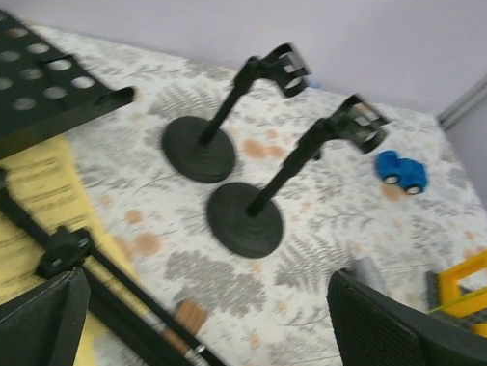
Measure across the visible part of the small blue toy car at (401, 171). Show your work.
Physical size ≈ 9.5 cm
Edges: (376, 159), (426, 184)
Apparent size = √((426 − 376)² + (184 − 159)²) = 56 px
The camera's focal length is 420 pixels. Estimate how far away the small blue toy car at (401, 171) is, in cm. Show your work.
Distance = focal length × physical size / apparent size = 420 × 9.5 / 56 = 71.2 cm
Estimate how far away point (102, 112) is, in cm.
48.7
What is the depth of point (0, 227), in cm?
43.2
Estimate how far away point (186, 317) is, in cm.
44.6
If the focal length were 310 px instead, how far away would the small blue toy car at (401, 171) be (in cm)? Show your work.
Distance = focal length × physical size / apparent size = 310 × 9.5 / 56 = 52.6 cm
